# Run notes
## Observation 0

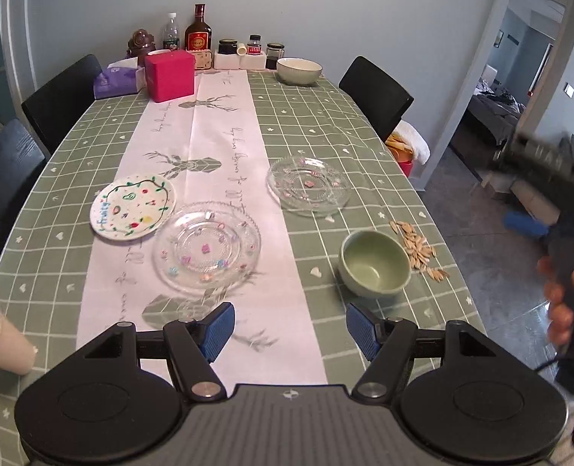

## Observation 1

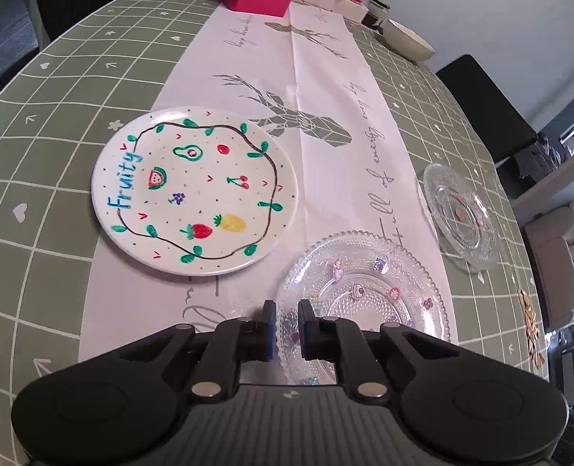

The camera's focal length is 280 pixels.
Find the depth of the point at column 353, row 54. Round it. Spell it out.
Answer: forty-three centimetres
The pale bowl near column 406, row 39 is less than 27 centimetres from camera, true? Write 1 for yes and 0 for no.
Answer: 0
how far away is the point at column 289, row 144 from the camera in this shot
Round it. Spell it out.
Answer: twenty-four centimetres
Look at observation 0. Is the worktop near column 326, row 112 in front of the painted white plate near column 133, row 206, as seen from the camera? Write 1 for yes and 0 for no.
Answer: 0
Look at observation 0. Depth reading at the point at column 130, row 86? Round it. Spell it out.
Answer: sixty-five centimetres
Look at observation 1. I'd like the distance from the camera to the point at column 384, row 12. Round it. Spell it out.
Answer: fifty-nine centimetres
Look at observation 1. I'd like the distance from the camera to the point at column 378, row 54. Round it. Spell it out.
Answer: fifty centimetres
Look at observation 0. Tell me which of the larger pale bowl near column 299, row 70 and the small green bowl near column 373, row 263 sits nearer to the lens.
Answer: the small green bowl
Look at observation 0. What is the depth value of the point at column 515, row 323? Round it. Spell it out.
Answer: one hundred twenty-one centimetres
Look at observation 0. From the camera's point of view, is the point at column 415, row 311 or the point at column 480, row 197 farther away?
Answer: the point at column 480, row 197
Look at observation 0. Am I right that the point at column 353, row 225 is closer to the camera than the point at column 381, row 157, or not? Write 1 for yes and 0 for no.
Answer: 1
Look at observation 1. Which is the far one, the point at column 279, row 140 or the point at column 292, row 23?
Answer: the point at column 292, row 23
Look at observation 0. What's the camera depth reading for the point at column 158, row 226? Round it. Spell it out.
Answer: thirty-eight centimetres
